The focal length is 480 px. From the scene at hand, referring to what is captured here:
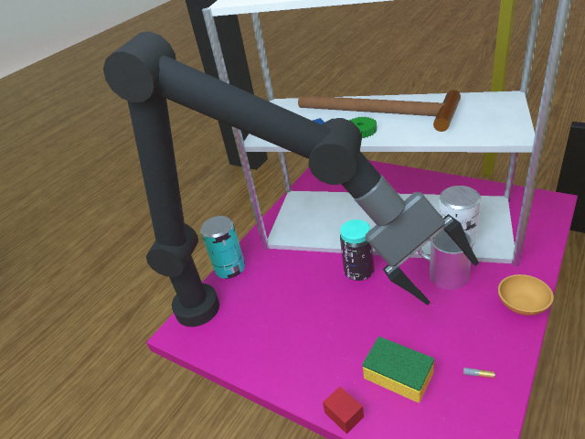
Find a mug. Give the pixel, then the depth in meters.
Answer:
[446,263], 0.848 meters

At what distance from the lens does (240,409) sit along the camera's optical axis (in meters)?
1.49

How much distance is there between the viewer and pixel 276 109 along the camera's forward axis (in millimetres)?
641

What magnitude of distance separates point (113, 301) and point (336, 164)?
5.174ft

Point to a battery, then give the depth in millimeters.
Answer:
(478, 372), 736 millimeters

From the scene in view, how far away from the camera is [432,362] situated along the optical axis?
0.73 m

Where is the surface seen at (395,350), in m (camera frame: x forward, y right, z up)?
(0.755, 0.162, -0.207)

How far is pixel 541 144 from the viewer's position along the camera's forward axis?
743mm

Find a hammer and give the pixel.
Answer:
(389, 106)

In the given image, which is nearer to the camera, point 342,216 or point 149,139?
point 149,139

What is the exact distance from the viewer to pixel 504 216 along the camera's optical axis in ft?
3.29

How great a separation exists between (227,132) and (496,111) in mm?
1823

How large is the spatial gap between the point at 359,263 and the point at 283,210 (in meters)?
0.29

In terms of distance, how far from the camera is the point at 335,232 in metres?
1.04

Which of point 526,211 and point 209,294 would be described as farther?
point 209,294

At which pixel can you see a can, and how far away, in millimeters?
(223, 247), 939 millimeters

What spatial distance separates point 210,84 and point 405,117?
415mm

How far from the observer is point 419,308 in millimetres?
862

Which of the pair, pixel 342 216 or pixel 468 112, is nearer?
pixel 468 112

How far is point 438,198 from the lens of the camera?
3.554 feet

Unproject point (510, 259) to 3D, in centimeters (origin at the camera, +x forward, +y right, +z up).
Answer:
(90.6, 41.3, -7.5)
